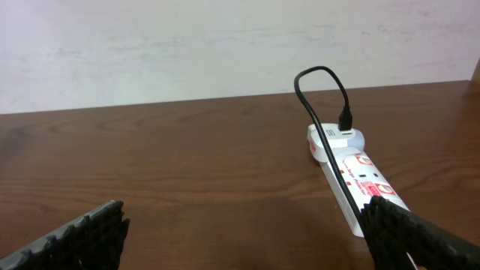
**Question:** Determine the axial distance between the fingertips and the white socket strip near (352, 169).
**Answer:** 19.9 centimeters

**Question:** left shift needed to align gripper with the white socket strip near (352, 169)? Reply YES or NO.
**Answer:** NO

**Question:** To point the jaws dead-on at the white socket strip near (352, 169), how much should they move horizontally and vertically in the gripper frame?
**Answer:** 14.9 centimeters right; 10.3 centimeters down

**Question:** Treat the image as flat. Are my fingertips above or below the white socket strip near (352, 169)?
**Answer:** below

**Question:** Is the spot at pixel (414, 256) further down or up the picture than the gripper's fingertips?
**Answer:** down

